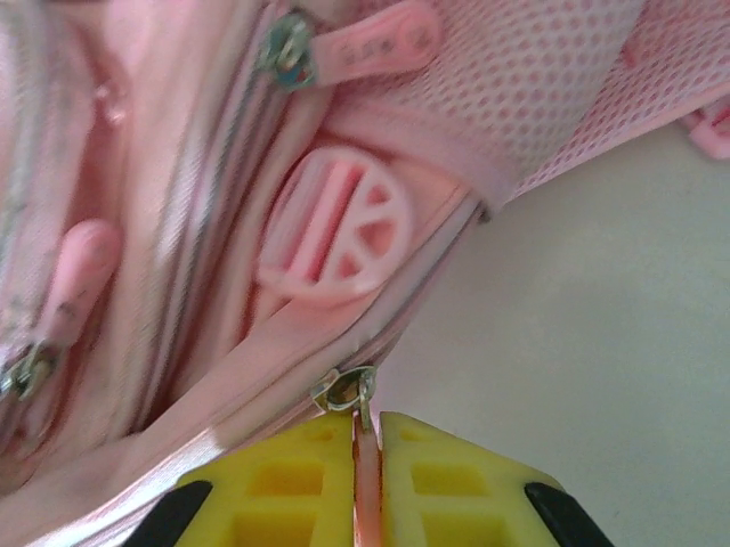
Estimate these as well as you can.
Question: Tell me the distance between the camera and the metal slider @ <346, 388>.
Answer: 9.2 centimeters

Question: Tell me the distance between the camera and the point at <639, 258>.
Answer: 13.5 centimeters

Question: Tell me the distance between the camera and the point at <518, 296>.
Answer: 15.0 centimeters

